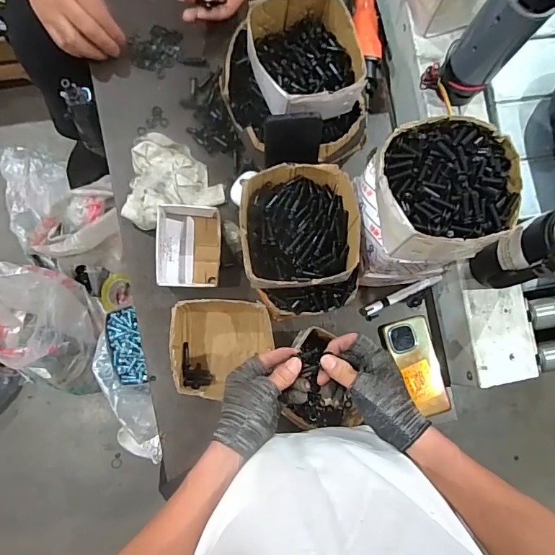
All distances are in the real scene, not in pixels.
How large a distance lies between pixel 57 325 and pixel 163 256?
1.959 ft

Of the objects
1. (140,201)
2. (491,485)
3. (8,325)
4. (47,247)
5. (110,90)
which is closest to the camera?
(491,485)

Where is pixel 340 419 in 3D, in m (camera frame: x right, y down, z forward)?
(0.103, 0.235, 0.659)

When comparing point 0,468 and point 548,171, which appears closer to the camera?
point 548,171

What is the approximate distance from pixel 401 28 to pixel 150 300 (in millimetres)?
609

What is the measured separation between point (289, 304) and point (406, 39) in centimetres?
48.6

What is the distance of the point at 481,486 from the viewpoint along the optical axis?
39.7cm

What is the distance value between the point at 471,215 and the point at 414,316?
26.8cm

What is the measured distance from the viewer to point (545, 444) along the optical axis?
1.368 metres

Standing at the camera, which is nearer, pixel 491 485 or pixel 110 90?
pixel 491 485

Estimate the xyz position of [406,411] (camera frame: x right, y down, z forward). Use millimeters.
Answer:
(141, 149, 442)

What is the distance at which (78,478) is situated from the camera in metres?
1.233

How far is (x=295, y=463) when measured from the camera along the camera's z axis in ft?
1.354

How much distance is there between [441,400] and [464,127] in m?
0.419

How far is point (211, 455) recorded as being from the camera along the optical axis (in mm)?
433

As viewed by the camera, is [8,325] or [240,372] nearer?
[240,372]

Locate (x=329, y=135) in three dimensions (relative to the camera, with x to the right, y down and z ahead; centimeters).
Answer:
(8.5, -21.4, 70.7)

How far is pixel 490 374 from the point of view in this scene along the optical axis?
2.112 feet

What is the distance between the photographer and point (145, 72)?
2.504 feet

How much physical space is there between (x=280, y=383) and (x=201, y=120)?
47.0 cm

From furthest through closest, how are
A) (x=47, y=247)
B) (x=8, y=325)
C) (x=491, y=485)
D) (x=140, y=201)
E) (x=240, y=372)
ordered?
(x=8, y=325) > (x=47, y=247) > (x=140, y=201) > (x=240, y=372) > (x=491, y=485)

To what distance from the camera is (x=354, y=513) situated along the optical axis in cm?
33.0

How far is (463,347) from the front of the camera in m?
0.673
